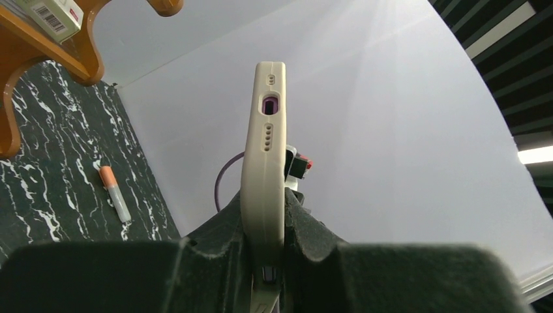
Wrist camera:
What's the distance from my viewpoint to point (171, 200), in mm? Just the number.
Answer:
816
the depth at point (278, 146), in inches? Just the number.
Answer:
3.6
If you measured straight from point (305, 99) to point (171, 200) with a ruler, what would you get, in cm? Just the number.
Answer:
49.0
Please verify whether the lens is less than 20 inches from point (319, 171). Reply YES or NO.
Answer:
NO
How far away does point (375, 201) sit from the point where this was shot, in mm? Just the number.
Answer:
778
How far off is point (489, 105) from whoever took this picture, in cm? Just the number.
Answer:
77.9
